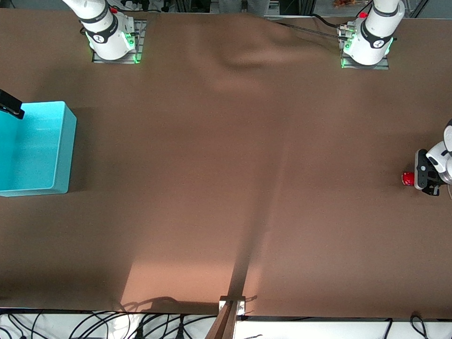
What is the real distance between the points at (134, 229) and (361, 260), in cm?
76.0
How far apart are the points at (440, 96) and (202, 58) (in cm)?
95.1
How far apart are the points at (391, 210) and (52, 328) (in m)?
1.158
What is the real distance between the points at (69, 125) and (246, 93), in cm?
66.6
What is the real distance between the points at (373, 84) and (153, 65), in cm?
88.3
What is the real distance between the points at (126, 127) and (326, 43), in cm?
87.4
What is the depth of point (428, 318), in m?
0.952
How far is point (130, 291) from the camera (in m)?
0.974
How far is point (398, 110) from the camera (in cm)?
117.4
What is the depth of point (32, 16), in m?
1.330
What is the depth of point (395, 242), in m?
1.027
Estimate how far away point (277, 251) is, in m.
1.018
